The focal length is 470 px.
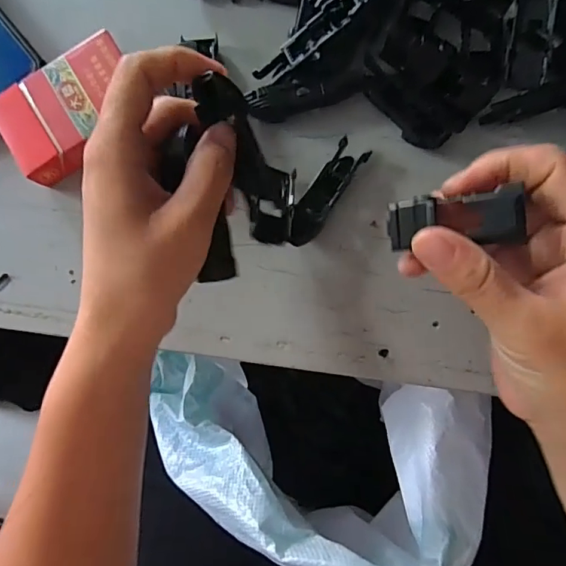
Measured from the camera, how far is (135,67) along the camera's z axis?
0.194m

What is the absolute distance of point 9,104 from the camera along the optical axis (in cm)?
28.3

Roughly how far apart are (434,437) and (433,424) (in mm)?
12

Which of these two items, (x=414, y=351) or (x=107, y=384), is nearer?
(x=107, y=384)

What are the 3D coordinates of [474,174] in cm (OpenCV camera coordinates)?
(7.6, -4.3, 18.9)

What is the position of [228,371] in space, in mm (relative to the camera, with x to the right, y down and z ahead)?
(-55, 90, 472)

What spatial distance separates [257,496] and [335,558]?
0.067 meters

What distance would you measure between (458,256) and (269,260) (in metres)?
0.131

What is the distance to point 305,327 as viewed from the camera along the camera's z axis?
0.282 meters

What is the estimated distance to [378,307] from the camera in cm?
28.4

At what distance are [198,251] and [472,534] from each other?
0.278 m

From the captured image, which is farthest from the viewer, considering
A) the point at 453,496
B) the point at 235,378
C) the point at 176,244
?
the point at 235,378

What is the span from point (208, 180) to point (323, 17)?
143 mm

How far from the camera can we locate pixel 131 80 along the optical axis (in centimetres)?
19.3

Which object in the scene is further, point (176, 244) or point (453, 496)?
point (453, 496)

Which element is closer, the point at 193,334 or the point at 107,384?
the point at 107,384

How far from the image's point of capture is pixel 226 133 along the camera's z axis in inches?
8.42

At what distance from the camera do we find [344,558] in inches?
11.94

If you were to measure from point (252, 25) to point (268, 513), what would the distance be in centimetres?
33.1

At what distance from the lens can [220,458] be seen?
37.0cm

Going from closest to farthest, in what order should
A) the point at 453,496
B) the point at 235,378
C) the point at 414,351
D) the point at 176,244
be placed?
the point at 176,244 < the point at 414,351 < the point at 453,496 < the point at 235,378

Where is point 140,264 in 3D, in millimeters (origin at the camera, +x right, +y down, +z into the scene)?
(-57, -7, 187)

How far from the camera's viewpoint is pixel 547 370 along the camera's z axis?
0.178 metres
